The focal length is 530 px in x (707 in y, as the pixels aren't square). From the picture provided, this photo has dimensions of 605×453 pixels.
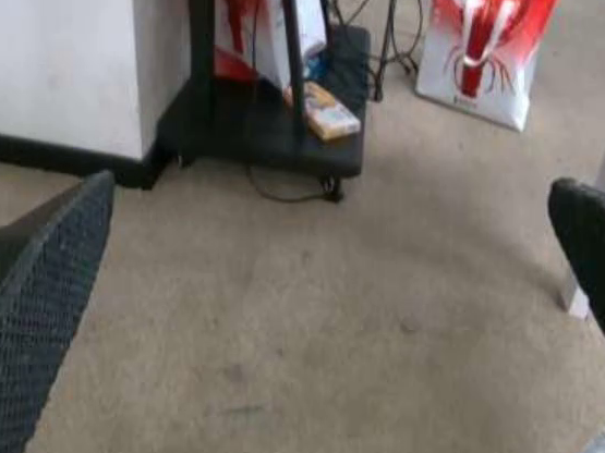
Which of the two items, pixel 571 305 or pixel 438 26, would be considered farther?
pixel 438 26

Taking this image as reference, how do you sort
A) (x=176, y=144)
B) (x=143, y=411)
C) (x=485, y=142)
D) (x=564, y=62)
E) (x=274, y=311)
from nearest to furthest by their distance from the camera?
(x=143, y=411)
(x=274, y=311)
(x=176, y=144)
(x=485, y=142)
(x=564, y=62)

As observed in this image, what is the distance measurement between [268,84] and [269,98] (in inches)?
1.92

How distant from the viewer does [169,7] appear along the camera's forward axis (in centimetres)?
104.8

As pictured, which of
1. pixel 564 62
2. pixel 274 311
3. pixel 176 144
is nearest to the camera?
pixel 274 311

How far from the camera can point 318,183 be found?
111.2 cm

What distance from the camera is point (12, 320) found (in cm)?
7.6

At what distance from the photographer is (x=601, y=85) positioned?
1662 millimetres

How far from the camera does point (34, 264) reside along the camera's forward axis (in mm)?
82

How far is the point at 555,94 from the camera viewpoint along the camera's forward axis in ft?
5.19

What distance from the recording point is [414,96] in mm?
1472

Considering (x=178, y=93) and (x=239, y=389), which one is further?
(x=178, y=93)

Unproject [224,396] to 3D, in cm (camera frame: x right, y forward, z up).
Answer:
(-10.7, 72.3, -17.0)

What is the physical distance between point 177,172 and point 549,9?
908 millimetres

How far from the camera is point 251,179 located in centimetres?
109.8

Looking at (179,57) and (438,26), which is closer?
(179,57)

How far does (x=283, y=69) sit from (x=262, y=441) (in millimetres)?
625

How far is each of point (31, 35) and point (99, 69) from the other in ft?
0.44

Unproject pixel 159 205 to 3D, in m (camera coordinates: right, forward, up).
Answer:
(-0.274, 1.002, 0.030)

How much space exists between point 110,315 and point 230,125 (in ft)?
1.34

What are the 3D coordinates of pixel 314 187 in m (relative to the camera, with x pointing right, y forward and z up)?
(0.022, 1.097, 0.060)

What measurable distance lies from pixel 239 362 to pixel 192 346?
2.82 inches

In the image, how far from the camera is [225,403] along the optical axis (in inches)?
28.27
